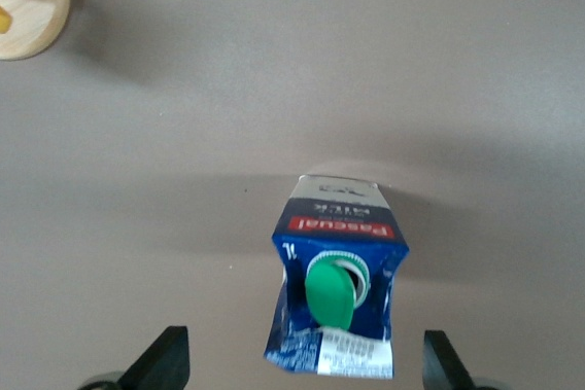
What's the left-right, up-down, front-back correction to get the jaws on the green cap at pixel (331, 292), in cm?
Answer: 1.0 centimeters right, 1.7 centimeters up and 2.4 centimeters forward.
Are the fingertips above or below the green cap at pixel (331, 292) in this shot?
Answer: Below.
